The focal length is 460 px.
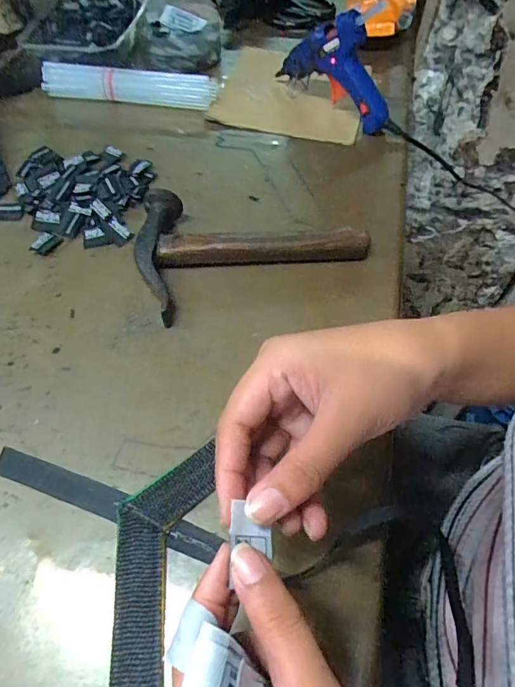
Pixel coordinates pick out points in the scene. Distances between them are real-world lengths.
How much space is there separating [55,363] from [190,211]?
181 mm

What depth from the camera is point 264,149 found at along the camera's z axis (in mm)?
465

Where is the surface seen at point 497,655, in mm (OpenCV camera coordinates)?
(122, 159, 233)

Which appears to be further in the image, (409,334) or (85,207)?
(85,207)

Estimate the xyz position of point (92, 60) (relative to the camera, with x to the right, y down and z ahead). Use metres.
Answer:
(-0.186, -0.318, 0.514)

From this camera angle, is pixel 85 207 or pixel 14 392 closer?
pixel 14 392

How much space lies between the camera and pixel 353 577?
0.819 feet

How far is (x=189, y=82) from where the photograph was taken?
498 millimetres

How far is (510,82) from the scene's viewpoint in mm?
442

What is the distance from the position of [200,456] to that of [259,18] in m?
0.639

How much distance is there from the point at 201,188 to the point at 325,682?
1.275 feet

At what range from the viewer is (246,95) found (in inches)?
20.40

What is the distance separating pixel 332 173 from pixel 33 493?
37.2 cm

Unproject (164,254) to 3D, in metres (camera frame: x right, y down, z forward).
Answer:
(-0.074, -0.071, 0.362)

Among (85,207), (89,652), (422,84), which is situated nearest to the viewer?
(89,652)

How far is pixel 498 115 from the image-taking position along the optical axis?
47.0 cm

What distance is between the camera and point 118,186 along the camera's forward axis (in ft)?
1.353

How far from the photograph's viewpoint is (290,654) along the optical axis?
157 mm

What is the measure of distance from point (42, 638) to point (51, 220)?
317mm

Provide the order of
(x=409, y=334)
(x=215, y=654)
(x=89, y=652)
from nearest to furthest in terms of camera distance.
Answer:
(x=215, y=654) → (x=409, y=334) → (x=89, y=652)

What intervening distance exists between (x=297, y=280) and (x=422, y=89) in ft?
1.137

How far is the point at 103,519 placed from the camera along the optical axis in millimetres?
264

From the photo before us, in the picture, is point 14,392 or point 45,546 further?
point 14,392
